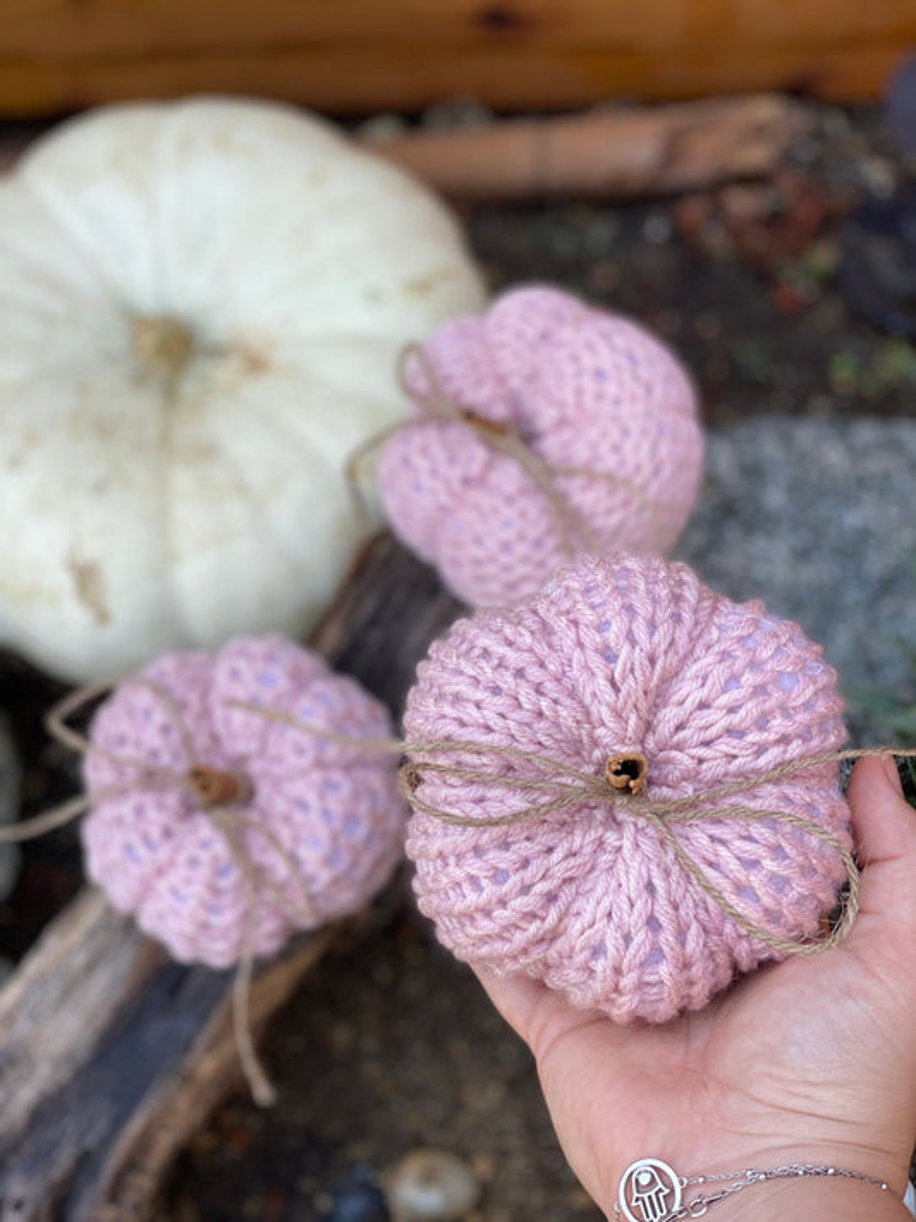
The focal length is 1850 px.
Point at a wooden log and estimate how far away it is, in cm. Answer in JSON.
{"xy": [605, 150], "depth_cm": 107.6}
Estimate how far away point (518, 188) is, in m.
1.10
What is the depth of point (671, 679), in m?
0.56
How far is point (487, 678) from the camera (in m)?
0.55
